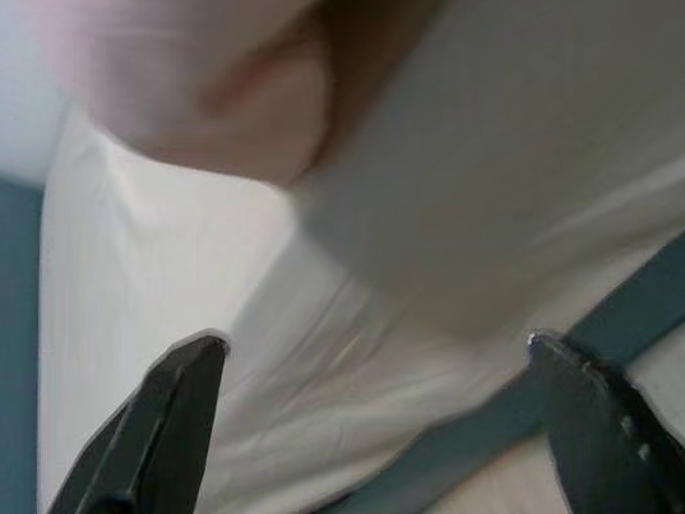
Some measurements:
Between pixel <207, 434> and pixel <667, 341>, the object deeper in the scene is pixel <667, 341>.
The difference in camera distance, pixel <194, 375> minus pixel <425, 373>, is -264 mm.
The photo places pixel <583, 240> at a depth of 296 mm.
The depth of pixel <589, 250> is 301 mm.
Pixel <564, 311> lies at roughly 334 mm from the camera.
